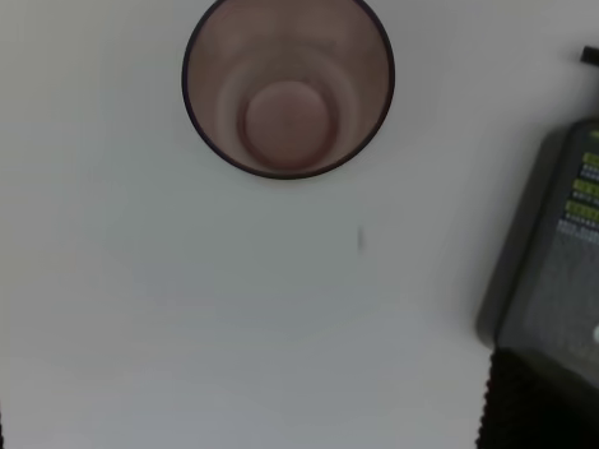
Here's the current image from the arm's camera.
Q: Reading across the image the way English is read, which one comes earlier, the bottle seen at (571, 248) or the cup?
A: The cup.
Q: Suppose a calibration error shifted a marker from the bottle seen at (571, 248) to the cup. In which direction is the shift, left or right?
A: Left.
